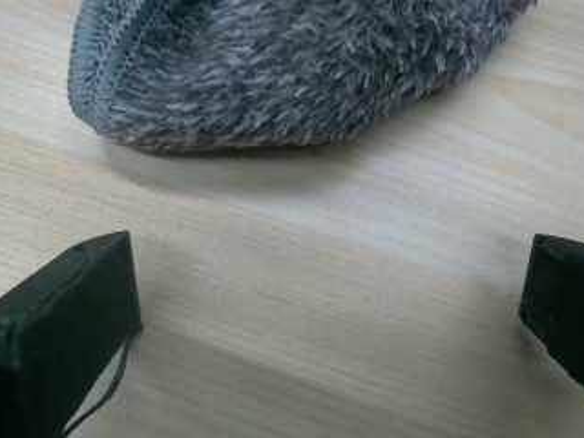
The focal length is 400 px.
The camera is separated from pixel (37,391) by 2.2 inches.
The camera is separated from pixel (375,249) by 4.2 inches.
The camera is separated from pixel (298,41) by 3.5 inches.
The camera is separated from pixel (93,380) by 2.7 inches.
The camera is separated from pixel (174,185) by 4.4 inches.
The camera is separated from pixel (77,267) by 2.6 inches.
